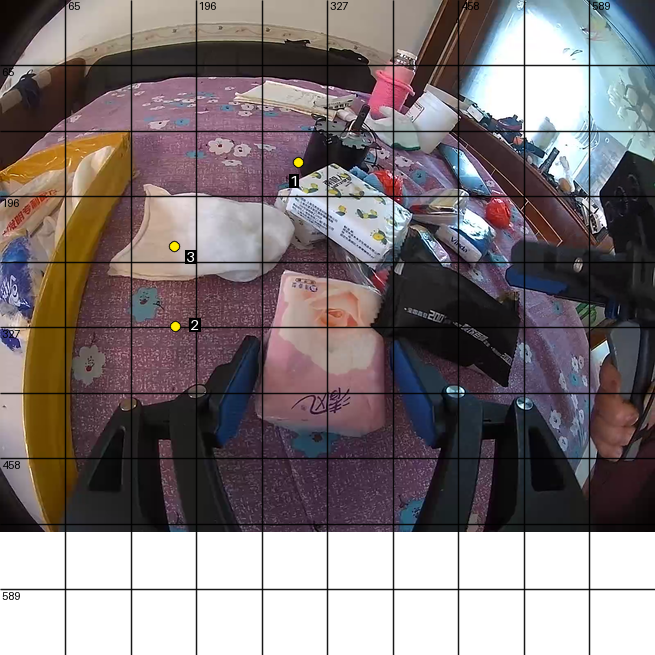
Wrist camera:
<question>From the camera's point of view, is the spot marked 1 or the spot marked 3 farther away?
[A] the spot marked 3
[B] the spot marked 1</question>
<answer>[B]</answer>
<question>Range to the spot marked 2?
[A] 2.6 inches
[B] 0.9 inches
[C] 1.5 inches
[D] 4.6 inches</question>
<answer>[D]</answer>
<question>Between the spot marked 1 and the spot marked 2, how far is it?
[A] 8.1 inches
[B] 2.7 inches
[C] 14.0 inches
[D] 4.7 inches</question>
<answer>[A]</answer>
